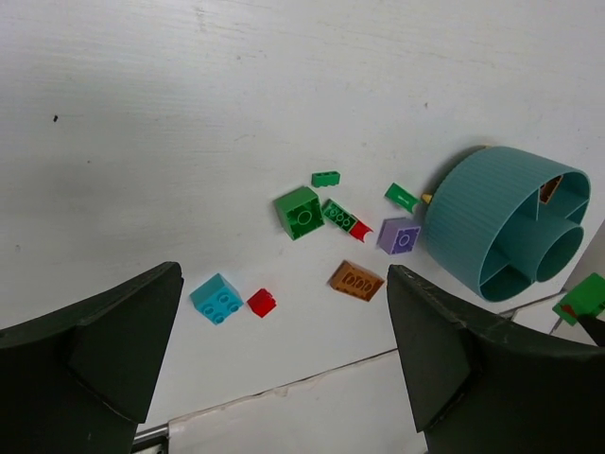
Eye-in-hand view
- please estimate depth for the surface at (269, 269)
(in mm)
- 350 millimeters
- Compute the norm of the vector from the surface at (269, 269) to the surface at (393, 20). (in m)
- 0.230 meters
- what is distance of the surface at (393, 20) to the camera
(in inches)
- 11.0 inches
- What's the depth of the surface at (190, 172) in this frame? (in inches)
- 10.5 inches
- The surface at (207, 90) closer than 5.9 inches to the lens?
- no
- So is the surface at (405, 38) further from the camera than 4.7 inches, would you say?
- yes
